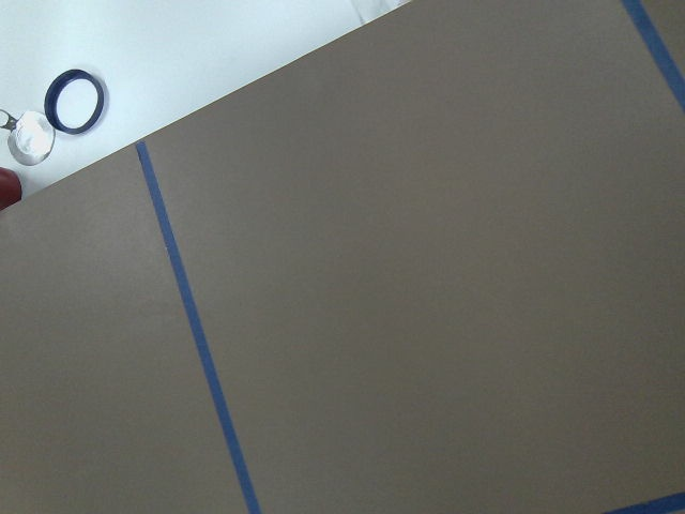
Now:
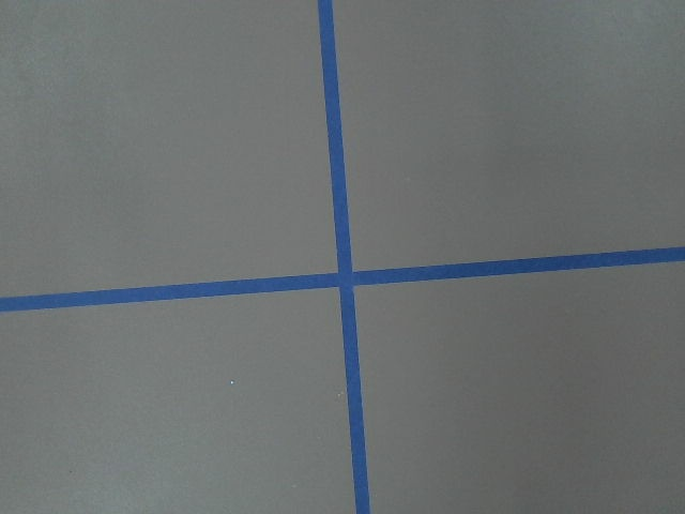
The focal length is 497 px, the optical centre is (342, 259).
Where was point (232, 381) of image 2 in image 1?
out of view
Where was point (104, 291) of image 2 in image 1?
out of view
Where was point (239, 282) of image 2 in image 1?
out of view
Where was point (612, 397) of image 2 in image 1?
out of view
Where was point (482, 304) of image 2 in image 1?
out of view
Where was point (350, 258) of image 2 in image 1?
out of view
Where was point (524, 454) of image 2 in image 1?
out of view
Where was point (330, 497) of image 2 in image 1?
out of view
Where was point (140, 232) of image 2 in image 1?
out of view
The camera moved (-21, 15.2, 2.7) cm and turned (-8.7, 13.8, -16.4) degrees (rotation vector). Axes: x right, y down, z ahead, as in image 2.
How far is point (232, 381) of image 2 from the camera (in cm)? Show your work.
Match in image 1: out of view, so can't triangulate
Depth: about 36.0 cm
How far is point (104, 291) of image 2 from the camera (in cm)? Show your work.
Match in image 1: out of view, so can't triangulate
Depth: about 35.7 cm
